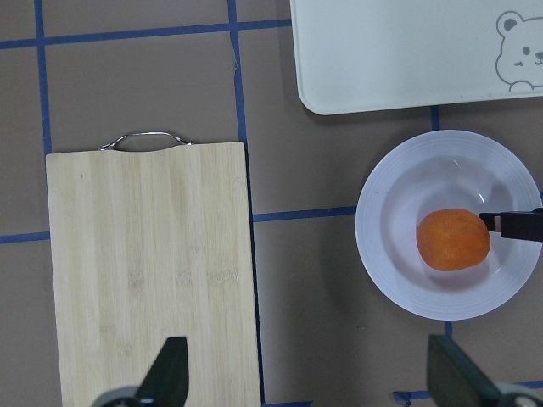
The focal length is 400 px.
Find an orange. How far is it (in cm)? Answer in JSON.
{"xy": [453, 237], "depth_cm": 42.9}
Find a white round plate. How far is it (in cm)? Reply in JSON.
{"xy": [444, 169], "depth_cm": 47.9}
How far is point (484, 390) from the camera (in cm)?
11.0
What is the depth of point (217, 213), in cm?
48.9
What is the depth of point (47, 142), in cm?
49.5
